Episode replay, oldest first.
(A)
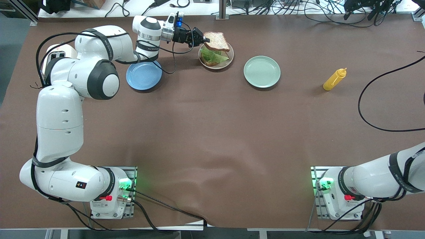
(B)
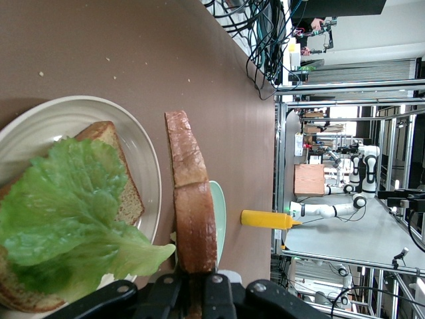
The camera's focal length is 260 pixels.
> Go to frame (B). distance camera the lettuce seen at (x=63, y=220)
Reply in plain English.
The lettuce seen at (x=63, y=220) appears at a camera distance of 17.1cm.
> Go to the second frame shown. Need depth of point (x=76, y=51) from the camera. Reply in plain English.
The distance between the camera and point (x=76, y=51) comes out to 23.4cm.
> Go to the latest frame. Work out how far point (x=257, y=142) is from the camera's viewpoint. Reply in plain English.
The z-distance from the camera to point (x=257, y=142) is 102.4cm.
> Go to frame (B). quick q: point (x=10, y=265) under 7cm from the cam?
Nope
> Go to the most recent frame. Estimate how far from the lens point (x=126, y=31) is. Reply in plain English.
Point (x=126, y=31) has a depth from the camera of 29.6cm.
